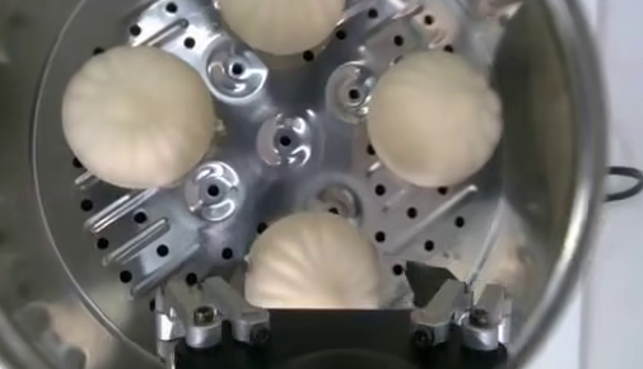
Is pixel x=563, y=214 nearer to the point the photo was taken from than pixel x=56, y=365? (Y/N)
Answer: N
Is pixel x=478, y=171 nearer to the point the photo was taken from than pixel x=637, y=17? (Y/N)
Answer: Y
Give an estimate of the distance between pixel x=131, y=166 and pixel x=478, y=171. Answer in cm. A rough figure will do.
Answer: Approx. 20 centimetres
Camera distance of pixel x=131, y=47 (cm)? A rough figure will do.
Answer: Approx. 21 centimetres
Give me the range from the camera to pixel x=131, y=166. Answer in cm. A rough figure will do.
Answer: Approx. 20 centimetres
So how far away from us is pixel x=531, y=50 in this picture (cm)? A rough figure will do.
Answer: Approx. 22 centimetres
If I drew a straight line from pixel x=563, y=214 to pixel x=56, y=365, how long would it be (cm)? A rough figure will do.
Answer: Approx. 23 centimetres
